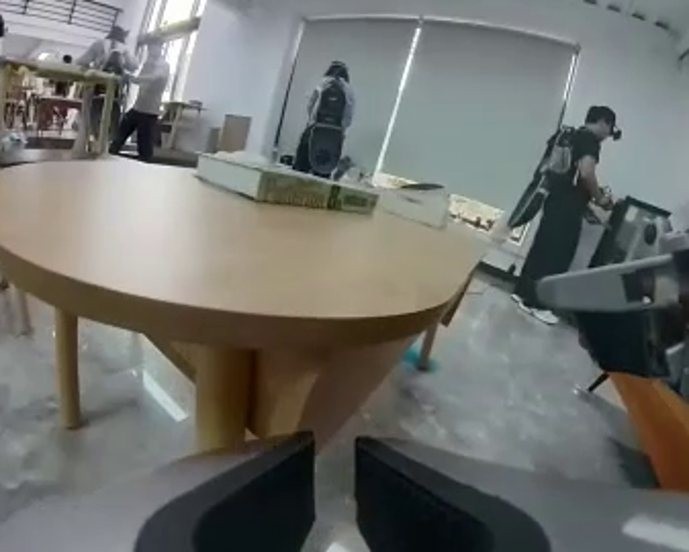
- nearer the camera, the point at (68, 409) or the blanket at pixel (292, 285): no blanket visible
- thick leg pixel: (221, 393)
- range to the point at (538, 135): 2.68 meters
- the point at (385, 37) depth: 3.26 meters
